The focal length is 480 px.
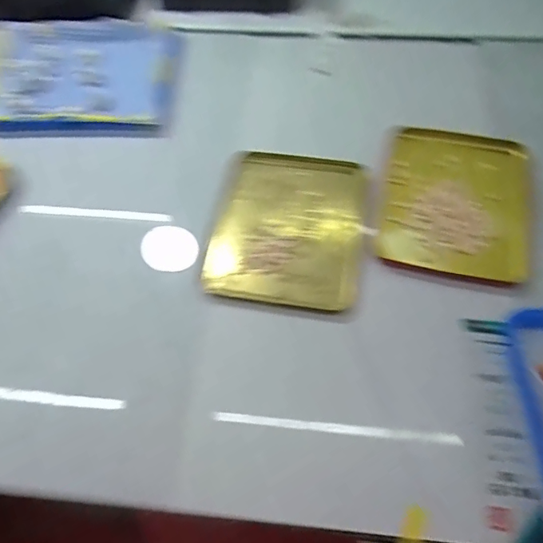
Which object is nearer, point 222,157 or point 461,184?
point 461,184

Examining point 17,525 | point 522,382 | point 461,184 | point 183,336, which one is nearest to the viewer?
point 522,382

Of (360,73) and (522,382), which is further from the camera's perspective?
(360,73)

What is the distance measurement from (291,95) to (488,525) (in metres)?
0.650

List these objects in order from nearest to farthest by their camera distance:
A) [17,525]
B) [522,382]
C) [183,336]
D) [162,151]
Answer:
[522,382]
[183,336]
[162,151]
[17,525]

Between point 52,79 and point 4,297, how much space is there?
385mm

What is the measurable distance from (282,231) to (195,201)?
21.8 centimetres

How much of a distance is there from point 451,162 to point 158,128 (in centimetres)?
46.1

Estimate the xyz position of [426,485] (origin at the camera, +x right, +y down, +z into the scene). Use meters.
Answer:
(0.159, 0.219, 0.490)

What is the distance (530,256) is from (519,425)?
0.238 metres

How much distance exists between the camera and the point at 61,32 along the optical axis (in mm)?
859

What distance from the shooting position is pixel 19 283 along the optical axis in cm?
66.2

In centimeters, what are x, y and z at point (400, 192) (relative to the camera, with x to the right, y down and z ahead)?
(18.4, -11.2, 68.3)

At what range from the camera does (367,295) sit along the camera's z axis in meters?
0.622

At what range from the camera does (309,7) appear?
0.898 metres

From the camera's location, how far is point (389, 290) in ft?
2.034

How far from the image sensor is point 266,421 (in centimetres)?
56.7

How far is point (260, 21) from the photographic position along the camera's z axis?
0.901 meters

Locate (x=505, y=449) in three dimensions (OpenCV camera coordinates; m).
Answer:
(0.254, 0.194, 0.520)

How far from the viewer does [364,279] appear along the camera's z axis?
62.7 centimetres

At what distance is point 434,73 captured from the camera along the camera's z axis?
2.627 ft

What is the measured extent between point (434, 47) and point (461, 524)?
27.61 inches
